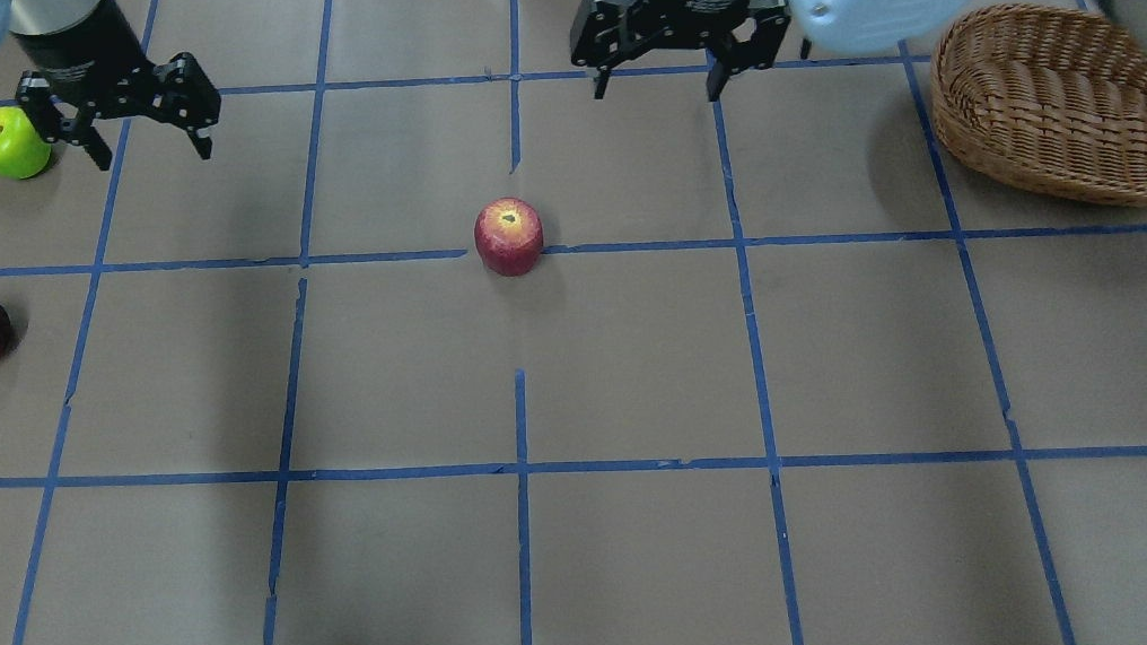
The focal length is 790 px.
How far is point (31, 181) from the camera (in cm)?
95.1
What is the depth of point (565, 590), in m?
0.738
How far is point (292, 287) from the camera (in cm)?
88.1
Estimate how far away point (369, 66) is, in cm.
99.7
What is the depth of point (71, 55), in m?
0.566
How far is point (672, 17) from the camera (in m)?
0.512
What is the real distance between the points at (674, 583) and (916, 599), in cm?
21.7
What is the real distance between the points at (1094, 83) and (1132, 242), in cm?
19.6
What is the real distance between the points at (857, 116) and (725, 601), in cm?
56.9
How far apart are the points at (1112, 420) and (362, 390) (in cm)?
74.9
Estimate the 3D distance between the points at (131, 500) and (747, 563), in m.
0.607
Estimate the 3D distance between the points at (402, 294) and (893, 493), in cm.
53.2
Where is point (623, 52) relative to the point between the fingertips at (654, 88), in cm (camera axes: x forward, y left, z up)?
-6.7, 3.5, 1.1
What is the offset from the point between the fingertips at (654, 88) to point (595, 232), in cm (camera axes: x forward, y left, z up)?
25.1, 1.7, -10.6
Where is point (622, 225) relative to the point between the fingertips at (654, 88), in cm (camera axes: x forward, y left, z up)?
25.5, -1.4, -9.8
